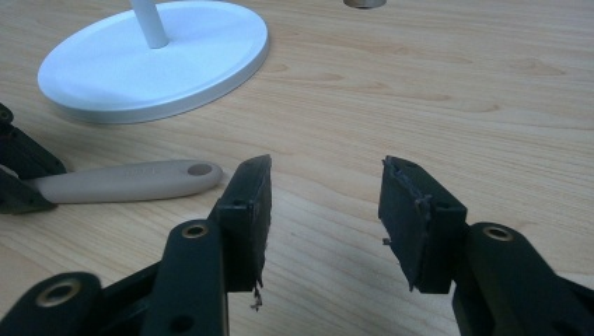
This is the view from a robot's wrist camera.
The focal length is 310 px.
1. At which pixel can you see a handle, and how far away, in inches?
(125, 181), 7 inches
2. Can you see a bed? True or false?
False
